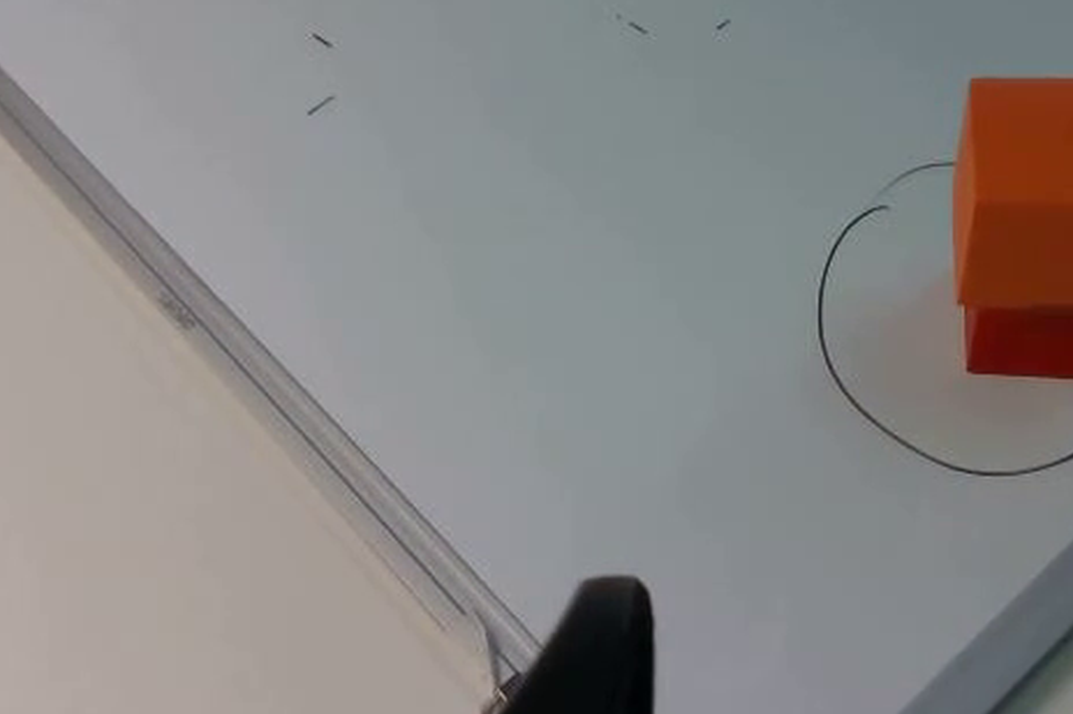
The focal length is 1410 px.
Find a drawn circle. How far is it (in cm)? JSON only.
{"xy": [889, 320], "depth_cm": 49.1}
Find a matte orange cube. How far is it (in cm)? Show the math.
Position in the image: (1060, 197)
Edges: (1057, 79), (1057, 308)
Span in the image = 308 - 79 = 229 px
True span ≈ 6.8 cm
Distance = focal length × true span / span in the image = 1410 × 6.8 / 229 = 41.9 cm
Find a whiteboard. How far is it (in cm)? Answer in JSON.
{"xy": [505, 58], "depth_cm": 59.6}
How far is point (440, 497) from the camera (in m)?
0.46
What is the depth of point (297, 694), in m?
0.42
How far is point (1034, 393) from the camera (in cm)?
46.8
